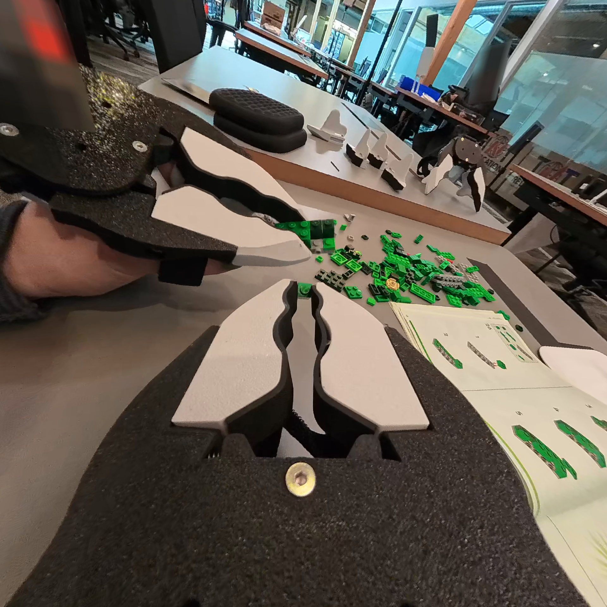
Need to know the nearer one: point x=198, y=259 or point x=567, y=147.
=> Point x=198, y=259
Given 0.073 m, is point x=1, y=306 nearer the camera than that? Answer yes or no.
=> No
Is the distance from the camera to point x=314, y=54 smaller than the distance from the camera to point x=102, y=41? Answer yes or no.
=> No
